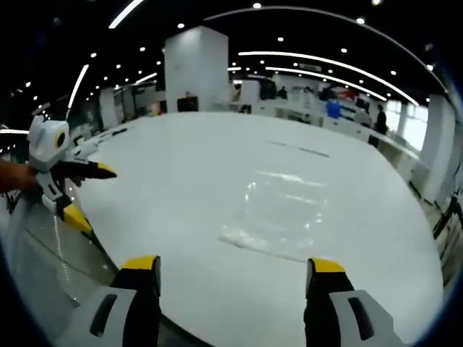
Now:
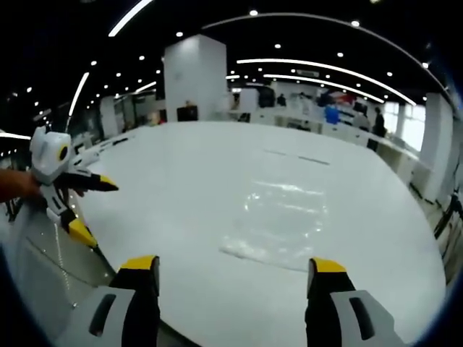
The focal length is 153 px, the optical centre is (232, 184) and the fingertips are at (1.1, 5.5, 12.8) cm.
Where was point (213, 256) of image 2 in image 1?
[212, 246]
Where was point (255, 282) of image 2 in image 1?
[254, 272]
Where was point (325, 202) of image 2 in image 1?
[326, 194]
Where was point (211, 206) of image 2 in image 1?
[211, 195]
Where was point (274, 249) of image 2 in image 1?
[274, 239]
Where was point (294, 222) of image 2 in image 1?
[295, 212]
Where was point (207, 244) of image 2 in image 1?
[206, 234]
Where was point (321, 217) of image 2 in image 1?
[322, 208]
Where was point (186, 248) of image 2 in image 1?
[185, 237]
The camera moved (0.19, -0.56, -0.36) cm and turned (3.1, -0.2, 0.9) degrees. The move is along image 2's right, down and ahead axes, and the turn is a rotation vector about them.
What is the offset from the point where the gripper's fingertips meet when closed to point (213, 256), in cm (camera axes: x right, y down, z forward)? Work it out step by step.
Same point in image 1: (212, 246)
Lens distortion: small
Corrected for the turn = (212, 246) rotated by (-3.1, 0.2, -0.9) degrees = (213, 256)
Parallax in x = 213 - 213 = 0 px, too small to triangulate
Estimated depth ~ 19.8 cm
Right of the camera ~ -2.7 cm
Down from the camera ~ 10.1 cm
Offset = (right, down, depth) - fingertips = (-2.7, 10.1, 19.8) - (1.1, 5.5, 12.8) = (-3.8, 4.6, 7.0) cm
Between the fingers? no
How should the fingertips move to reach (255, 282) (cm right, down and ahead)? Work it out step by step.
Same point in image 1: (254, 272)
Lens distortion: too large to triangulate
Estimated depth ~ 16.3 cm
Right of the camera ~ 2.9 cm
Down from the camera ~ 12.3 cm
Offset = (right, down, depth) - fingertips = (2.9, 12.3, 16.3) - (1.1, 5.5, 12.8) = (1.8, 6.8, 3.5) cm
Between the fingers? no
